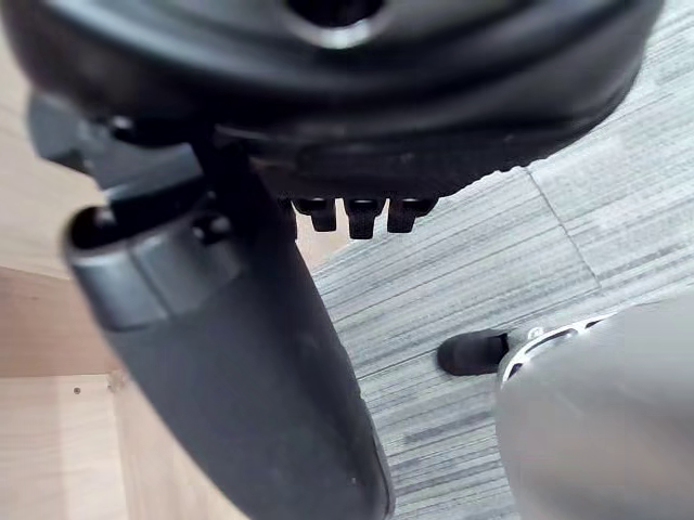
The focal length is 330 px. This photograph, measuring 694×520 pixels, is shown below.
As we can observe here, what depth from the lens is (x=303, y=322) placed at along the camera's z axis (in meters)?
0.07

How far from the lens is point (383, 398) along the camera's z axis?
0.59 m

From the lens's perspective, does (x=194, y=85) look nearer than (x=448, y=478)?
Yes

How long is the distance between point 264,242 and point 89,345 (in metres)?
0.62

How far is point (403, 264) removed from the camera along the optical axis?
0.63 meters

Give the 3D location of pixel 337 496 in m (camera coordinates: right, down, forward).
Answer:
(-0.003, 0.055, 0.076)

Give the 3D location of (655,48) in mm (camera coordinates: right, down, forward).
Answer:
(534, -374, 564)

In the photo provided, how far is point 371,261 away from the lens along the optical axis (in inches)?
25.72

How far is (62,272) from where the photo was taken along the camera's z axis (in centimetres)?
34.4

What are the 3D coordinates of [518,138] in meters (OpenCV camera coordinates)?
(0.032, -0.024, 0.064)

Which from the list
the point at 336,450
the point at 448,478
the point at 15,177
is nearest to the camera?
the point at 336,450

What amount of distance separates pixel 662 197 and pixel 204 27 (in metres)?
0.70

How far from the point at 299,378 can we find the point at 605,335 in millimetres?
152

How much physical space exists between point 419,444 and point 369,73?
618 millimetres

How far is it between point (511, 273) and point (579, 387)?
0.47 meters

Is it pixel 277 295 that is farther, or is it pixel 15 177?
pixel 15 177

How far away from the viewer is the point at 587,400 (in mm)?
127

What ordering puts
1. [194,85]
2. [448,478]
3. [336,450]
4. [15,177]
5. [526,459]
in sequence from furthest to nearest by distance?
[448,478], [15,177], [526,459], [336,450], [194,85]

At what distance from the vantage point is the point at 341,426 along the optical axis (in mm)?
74

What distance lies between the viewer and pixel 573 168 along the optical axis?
22.33 inches

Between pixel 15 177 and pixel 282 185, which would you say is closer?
pixel 282 185

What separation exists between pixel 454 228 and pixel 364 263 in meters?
0.18

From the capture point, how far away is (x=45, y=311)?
1.264 feet
